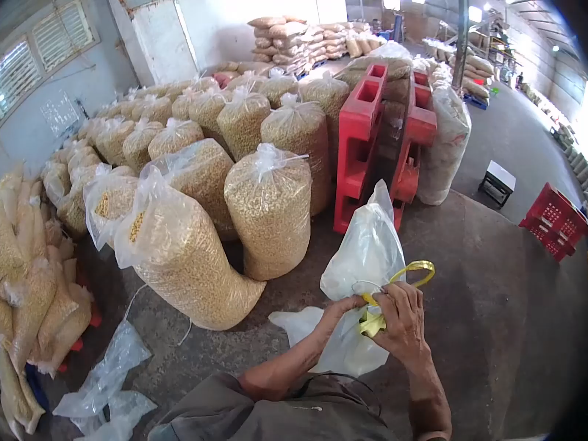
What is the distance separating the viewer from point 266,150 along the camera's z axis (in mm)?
1015

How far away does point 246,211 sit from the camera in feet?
3.14

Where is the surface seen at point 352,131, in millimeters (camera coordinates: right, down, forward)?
(286, -421, 1000)

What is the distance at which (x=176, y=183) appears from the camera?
1093 millimetres

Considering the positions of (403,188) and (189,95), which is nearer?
(403,188)

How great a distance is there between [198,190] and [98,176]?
0.72 m

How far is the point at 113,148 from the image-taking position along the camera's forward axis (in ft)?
5.77

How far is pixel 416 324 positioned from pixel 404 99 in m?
2.28

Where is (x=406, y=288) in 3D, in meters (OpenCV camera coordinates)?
(0.188, 0.112, 0.332)

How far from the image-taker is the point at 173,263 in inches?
29.68

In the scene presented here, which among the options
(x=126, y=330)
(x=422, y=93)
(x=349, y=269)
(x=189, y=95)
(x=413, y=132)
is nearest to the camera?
(x=349, y=269)

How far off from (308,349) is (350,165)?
1.18 meters

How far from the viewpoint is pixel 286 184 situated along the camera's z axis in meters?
1.01

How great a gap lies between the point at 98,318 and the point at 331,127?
9.061 feet

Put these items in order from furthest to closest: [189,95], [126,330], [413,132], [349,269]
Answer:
[189,95]
[126,330]
[413,132]
[349,269]

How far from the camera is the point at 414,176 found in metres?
1.23

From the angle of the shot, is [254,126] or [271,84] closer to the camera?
[254,126]

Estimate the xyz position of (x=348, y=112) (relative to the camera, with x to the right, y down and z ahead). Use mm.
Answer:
(259, -492, 939)

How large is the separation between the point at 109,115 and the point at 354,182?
3710 millimetres

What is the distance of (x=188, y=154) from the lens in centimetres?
129.1

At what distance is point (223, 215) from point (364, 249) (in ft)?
3.69

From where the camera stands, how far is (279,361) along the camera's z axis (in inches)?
14.47

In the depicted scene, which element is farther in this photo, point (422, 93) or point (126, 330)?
point (126, 330)
